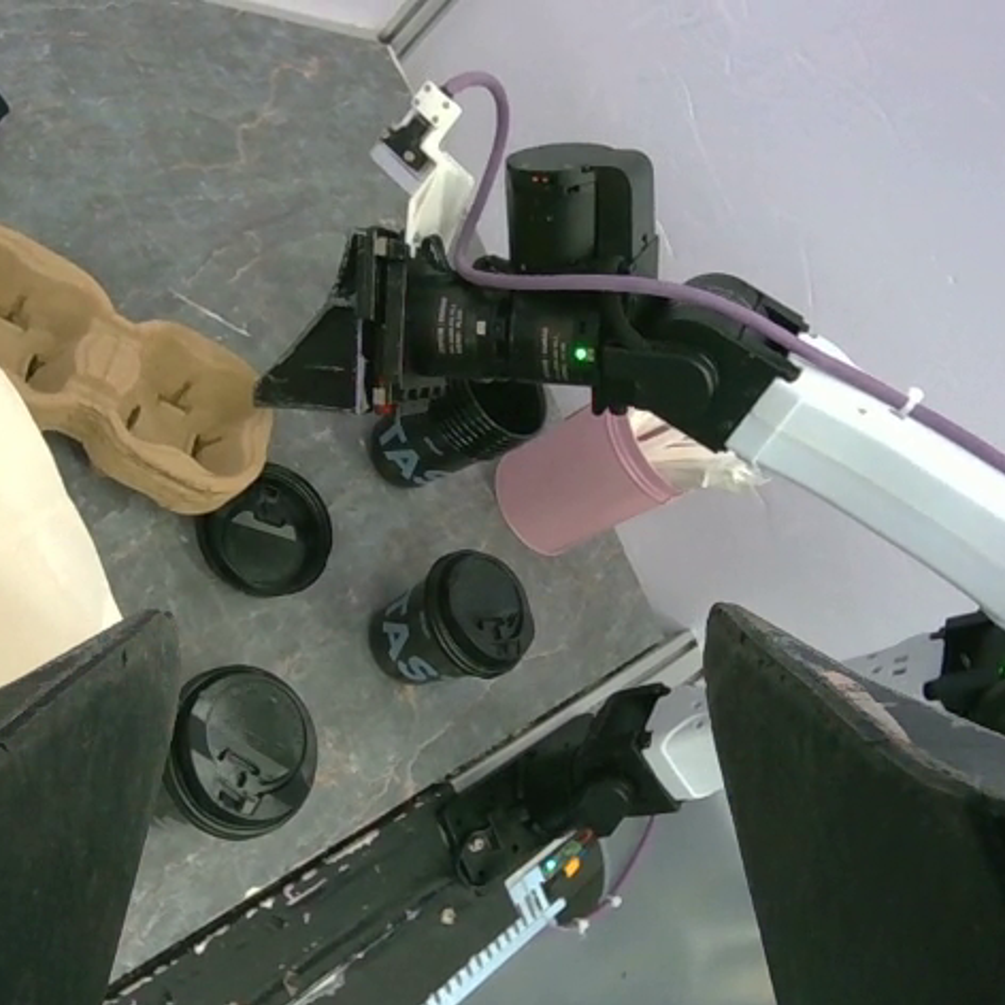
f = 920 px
Prompt: Report the depth value at the cup @ (456, 629). No need to be exact. Tell me briefly.
Response: Close to 607 mm.

Prompt: Width of the cup @ (456, 629) please. No need to be exact. Tell me briefly.
Response: Just about 111 mm.

Prompt: At what distance from the camera does the round plastic lid @ (267, 531) appear? No need to be exact. Tell me briefly.
Response: 638 mm from the camera.

